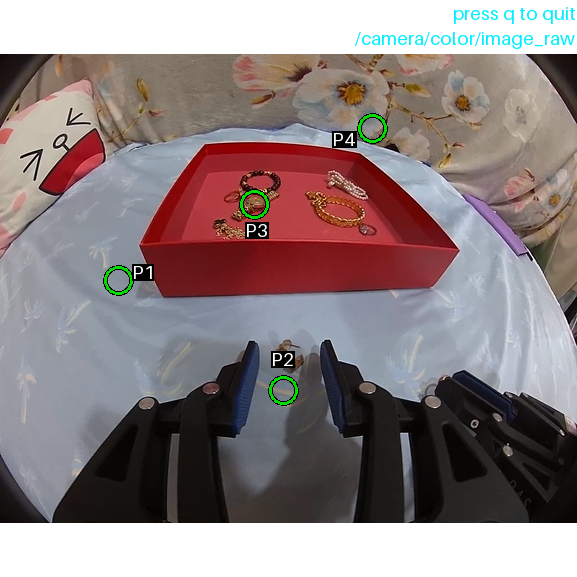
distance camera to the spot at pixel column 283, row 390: 11.6 cm
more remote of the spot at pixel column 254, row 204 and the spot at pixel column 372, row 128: the spot at pixel column 372, row 128
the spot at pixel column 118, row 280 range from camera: 14.8 cm
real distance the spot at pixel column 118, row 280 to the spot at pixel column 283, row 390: 15.8 cm
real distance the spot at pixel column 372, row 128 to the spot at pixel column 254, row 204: 44.9 cm
